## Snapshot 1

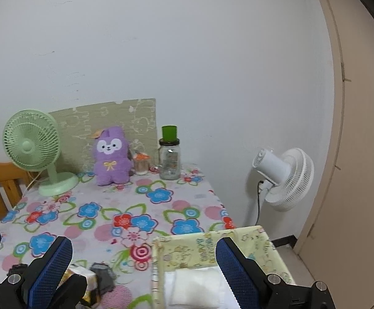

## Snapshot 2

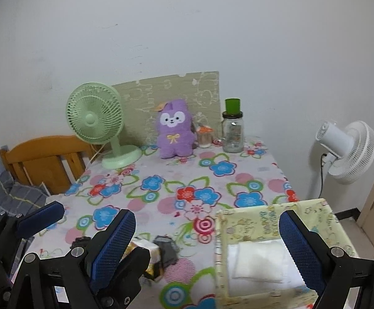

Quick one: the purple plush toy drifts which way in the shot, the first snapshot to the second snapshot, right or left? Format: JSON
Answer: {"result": "right"}
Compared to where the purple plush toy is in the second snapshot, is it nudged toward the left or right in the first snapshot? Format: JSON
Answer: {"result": "left"}
